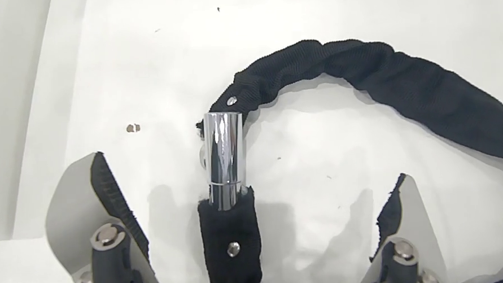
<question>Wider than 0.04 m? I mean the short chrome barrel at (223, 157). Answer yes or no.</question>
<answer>No.</answer>
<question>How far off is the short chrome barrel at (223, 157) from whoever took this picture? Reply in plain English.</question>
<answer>The short chrome barrel at (223, 157) sits 12.9 cm from the camera.</answer>
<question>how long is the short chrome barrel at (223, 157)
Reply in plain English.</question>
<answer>Measured along its longest side, the short chrome barrel at (223, 157) is about 4.7 cm.</answer>
